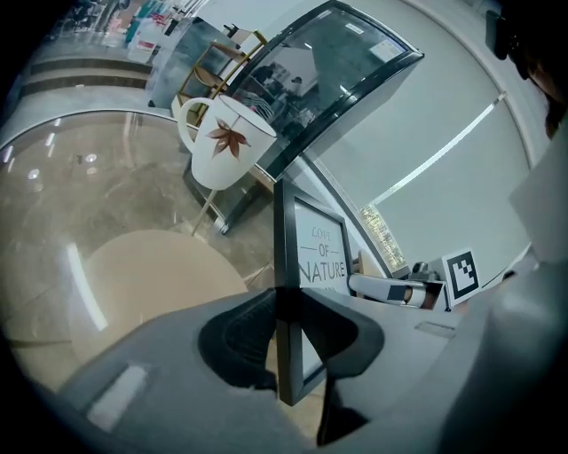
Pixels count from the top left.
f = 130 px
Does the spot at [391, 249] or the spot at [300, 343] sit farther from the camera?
The spot at [391, 249].

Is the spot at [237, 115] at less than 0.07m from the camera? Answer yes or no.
No.

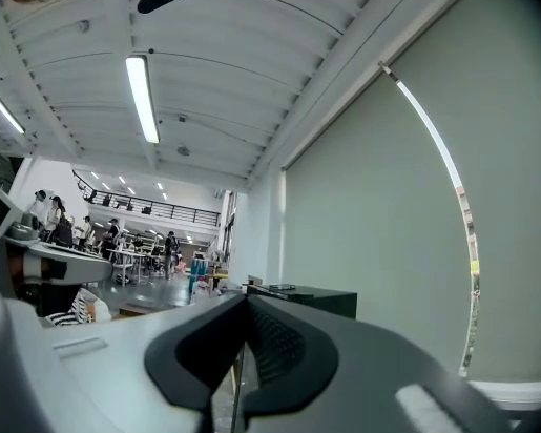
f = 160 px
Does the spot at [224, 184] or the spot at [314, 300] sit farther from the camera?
The spot at [224, 184].

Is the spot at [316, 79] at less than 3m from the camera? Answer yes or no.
Yes.

